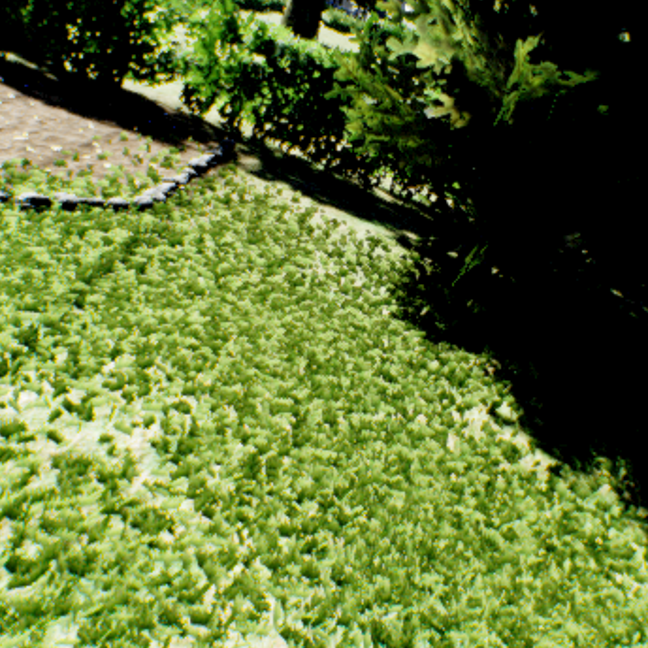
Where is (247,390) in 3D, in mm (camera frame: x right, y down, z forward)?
(-472, 408, 4096)

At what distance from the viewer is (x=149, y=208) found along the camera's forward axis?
6067 mm

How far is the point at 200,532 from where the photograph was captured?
10.6 feet

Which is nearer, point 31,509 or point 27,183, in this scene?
point 31,509

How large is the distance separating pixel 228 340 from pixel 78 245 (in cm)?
155

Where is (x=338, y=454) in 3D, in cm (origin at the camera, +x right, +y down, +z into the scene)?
(12, 81, 398)

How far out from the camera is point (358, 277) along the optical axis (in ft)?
21.2

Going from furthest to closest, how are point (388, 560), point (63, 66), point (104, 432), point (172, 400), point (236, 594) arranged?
point (63, 66), point (172, 400), point (104, 432), point (388, 560), point (236, 594)

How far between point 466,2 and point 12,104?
5.58m

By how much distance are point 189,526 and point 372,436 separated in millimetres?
1399

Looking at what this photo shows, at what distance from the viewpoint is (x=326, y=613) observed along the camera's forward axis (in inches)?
119

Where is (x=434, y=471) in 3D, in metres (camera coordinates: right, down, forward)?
(0.75, 0.95, 4.07)

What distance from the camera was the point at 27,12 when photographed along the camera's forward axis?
9.46m

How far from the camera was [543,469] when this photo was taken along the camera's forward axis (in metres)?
4.55

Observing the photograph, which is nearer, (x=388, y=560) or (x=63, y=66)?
(x=388, y=560)

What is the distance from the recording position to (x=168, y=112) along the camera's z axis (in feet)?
31.3

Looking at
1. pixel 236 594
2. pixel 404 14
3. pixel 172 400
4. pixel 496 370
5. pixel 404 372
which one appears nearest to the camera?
pixel 236 594

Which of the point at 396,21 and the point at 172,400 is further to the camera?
the point at 396,21

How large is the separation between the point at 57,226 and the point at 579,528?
4.62 meters

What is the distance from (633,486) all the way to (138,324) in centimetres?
393

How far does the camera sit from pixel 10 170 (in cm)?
586

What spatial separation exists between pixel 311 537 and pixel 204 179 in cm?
513

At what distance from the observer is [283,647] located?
9.36 feet
